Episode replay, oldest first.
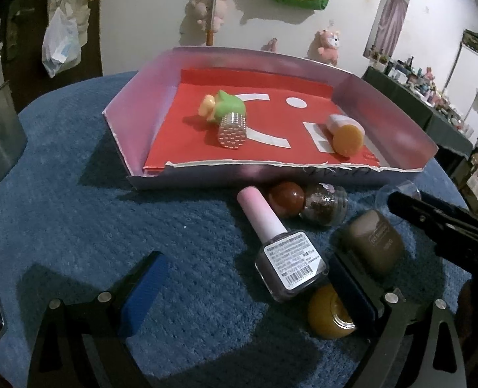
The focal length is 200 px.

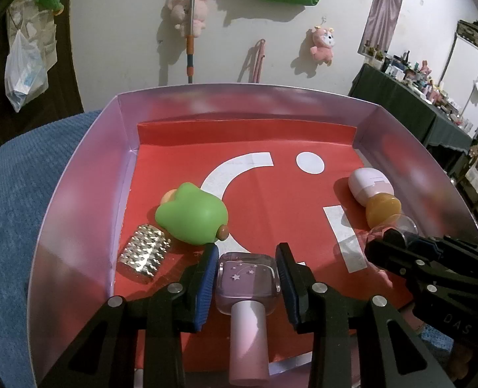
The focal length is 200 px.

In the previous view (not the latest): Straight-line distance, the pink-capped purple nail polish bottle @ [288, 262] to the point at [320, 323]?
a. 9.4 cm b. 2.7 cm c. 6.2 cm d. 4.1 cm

d

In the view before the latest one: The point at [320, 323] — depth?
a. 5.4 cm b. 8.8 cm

b

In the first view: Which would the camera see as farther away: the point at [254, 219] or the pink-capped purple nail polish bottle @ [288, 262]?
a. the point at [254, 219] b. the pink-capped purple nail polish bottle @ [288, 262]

a

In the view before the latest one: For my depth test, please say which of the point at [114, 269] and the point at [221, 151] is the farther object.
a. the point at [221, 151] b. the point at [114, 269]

a

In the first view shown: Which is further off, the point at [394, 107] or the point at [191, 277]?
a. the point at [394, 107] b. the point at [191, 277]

a

